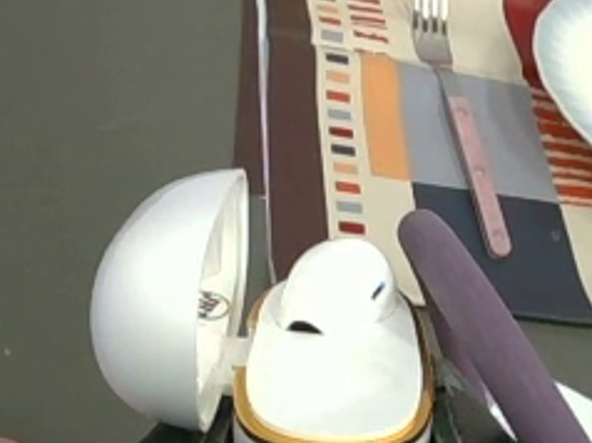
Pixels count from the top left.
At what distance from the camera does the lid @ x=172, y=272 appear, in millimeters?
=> About 103 millimeters
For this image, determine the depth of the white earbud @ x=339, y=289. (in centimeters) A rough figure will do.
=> About 12 centimeters
